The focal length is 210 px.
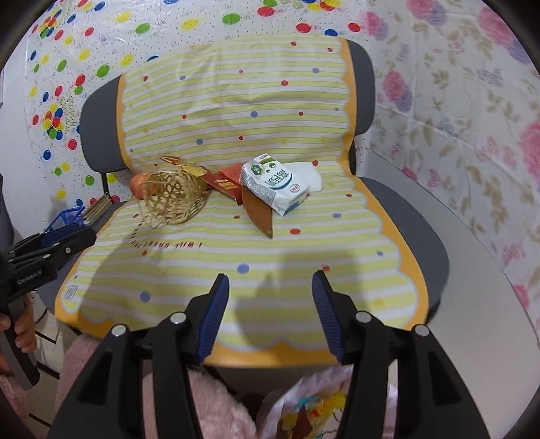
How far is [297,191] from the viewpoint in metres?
0.323

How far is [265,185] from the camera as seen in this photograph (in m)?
0.329

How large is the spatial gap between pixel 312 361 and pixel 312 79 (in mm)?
490

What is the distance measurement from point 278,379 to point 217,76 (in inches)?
30.86

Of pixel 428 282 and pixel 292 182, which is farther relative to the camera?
pixel 292 182

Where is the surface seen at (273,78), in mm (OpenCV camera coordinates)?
(10, -316, 359)

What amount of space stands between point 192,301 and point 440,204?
616mm

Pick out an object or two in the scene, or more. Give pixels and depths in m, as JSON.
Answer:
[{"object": "apple", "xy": [138, 186], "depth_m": 0.427}]

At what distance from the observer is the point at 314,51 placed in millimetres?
330

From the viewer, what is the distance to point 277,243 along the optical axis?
0.284 metres

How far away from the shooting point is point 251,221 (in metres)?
0.325

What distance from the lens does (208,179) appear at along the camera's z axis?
341mm

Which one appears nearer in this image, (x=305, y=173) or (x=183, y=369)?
(x=183, y=369)

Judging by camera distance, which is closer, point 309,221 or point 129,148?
point 309,221

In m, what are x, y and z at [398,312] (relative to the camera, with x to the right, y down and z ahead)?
(0.145, 0.095, 0.187)

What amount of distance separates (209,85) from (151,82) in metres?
0.154

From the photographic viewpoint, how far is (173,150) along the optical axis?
1.390 ft

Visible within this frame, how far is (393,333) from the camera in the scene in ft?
0.222
